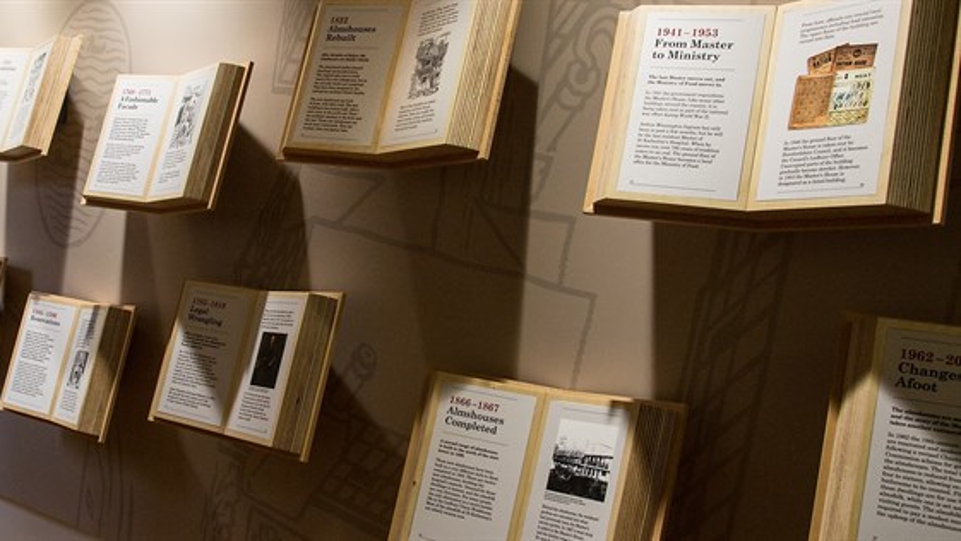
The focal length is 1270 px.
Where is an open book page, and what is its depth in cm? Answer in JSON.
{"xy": [692, 103], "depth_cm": 183.4}
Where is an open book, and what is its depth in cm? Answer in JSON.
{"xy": [249, 363], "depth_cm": 243.6}
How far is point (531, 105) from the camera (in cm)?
214.0
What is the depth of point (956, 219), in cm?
171.1
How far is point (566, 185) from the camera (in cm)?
207.8
